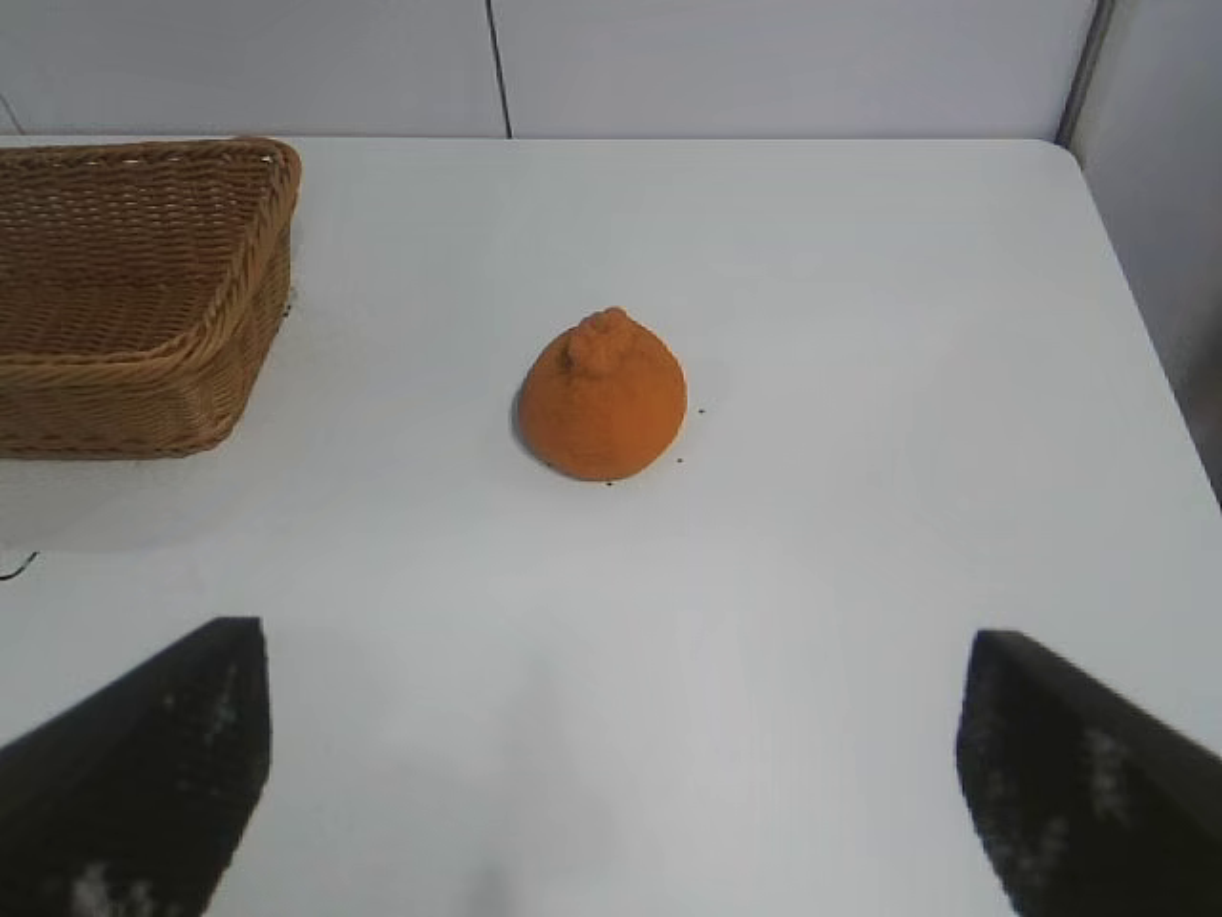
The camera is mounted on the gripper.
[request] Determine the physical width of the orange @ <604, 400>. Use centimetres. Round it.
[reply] About 8 centimetres.
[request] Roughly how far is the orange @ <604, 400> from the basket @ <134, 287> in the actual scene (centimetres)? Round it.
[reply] About 31 centimetres.
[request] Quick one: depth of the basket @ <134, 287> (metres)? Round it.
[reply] About 0.58 metres.
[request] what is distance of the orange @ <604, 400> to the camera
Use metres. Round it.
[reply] About 0.45 metres.
